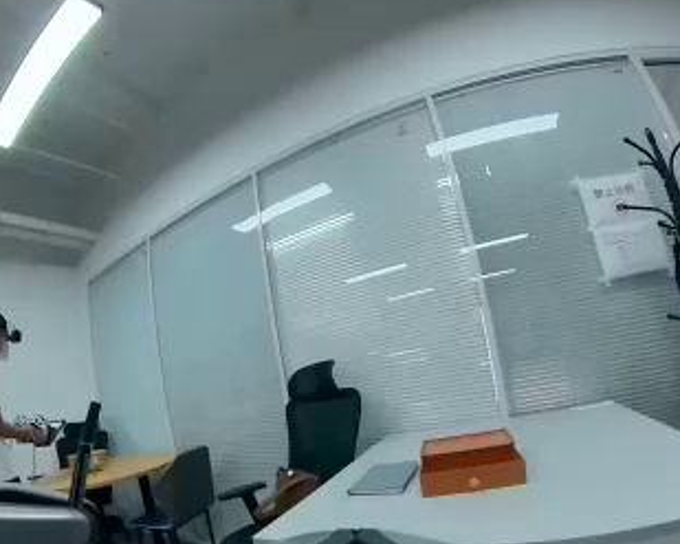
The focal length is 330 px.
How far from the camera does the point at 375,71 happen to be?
1.955 metres

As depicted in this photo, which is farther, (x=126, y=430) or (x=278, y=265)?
(x=126, y=430)

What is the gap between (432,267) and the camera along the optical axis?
5.046 ft

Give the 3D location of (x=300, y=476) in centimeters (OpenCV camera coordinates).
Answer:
(-18.9, 90.3, 128.8)

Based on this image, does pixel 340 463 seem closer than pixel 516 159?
Yes

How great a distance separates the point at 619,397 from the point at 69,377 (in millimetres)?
4019

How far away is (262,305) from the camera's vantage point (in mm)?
1906

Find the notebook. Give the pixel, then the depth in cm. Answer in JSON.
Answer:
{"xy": [386, 476], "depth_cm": 78.1}

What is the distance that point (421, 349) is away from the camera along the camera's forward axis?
1.471 meters

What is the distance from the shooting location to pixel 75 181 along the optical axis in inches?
122.06

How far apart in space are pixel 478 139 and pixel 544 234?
571mm

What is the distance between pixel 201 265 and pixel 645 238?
2.476 m

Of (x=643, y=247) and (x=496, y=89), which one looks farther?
(x=496, y=89)

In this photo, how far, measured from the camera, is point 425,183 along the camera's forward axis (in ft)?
5.401

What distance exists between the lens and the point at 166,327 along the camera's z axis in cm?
226.6

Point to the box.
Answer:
(474, 461)

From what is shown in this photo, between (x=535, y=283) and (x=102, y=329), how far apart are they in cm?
336.8

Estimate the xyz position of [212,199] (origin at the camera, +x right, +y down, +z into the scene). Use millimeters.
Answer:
(-872, -523, 2288)

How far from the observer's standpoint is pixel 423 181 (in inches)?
65.15
